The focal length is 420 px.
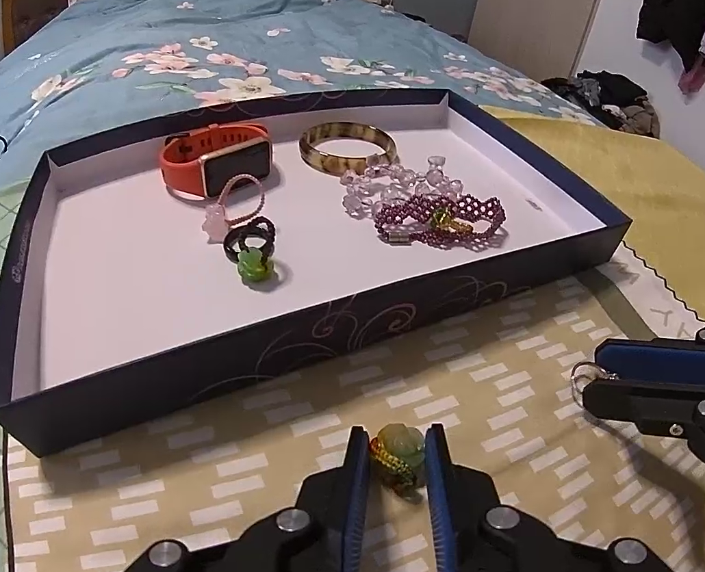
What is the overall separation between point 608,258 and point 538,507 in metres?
0.163

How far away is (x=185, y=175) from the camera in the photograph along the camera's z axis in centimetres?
20.5

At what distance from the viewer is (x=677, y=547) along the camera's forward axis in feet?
0.324

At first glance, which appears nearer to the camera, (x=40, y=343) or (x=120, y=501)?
(x=120, y=501)

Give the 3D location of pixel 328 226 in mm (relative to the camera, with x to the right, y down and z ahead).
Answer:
(-12, -29, 208)

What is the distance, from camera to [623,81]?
52.11 inches

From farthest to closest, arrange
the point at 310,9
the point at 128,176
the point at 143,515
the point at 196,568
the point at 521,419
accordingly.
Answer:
1. the point at 310,9
2. the point at 128,176
3. the point at 521,419
4. the point at 143,515
5. the point at 196,568

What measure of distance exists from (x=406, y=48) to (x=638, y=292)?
3.050ft

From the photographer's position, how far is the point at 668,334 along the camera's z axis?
0.589 feet

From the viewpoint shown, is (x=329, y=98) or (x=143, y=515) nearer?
(x=143, y=515)

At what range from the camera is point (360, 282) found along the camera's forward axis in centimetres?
18.2

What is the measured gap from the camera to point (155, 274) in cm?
17.5

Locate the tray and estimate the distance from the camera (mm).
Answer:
(323,335), 139 mm

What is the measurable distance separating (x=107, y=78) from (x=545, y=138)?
0.589m

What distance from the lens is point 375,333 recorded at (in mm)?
154

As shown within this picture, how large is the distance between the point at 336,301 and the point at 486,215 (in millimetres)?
131

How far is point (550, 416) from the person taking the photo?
5.56 inches

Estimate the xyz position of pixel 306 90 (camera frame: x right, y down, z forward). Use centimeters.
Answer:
(-6.8, -27.6, 54.8)

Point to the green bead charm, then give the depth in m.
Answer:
[400,453], 0.117 m
